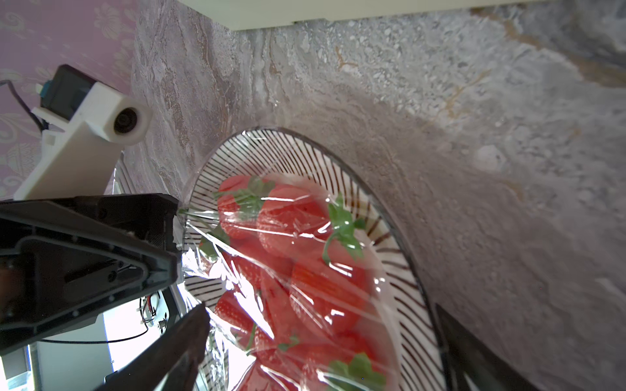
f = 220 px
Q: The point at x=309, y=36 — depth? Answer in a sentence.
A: The depth of the point at x=309, y=36 is 5.7 in.
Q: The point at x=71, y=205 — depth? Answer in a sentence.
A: The depth of the point at x=71, y=205 is 5.9 in.
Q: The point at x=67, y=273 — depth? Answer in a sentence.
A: The depth of the point at x=67, y=273 is 4.6 in.
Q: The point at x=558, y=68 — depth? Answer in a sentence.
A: The depth of the point at x=558, y=68 is 3.0 in.
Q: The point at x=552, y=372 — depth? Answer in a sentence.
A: The depth of the point at x=552, y=372 is 3.2 in.
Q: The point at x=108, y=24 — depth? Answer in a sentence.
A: The depth of the point at x=108, y=24 is 15.7 in.
